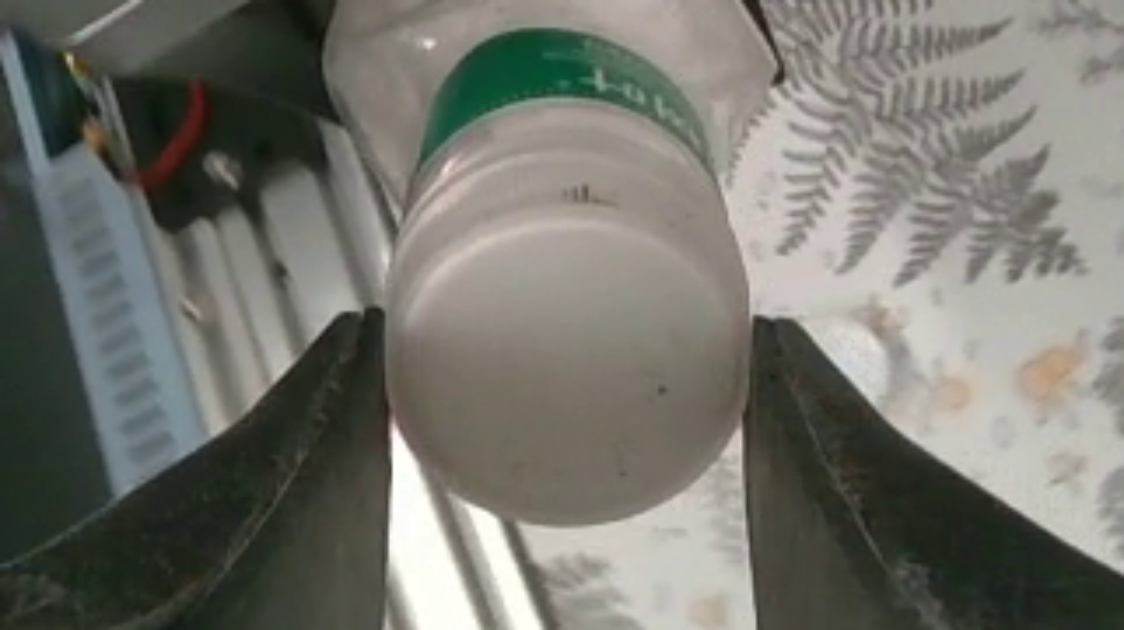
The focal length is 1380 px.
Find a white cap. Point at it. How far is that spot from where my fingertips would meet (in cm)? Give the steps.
Where the fingertips would meet: pixel (579, 343), depth: about 14.9 cm
White cap: pixel (569, 292), depth: about 13.8 cm
Ahead = object depth - fingertip depth = 13.8 - 14.9 = -1.1 cm
Right of the fingertips: about -0.1 cm
Down from the fingertips: about -0.7 cm
Straight-line distance = sqrt(ahead^2 + right^2 + down^2) = sqrt((-1.1)^2 + (-0.1)^2 + (-0.7)^2) = 1.3 cm
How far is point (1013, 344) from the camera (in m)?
0.400
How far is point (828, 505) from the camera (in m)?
0.092
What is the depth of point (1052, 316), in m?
0.399
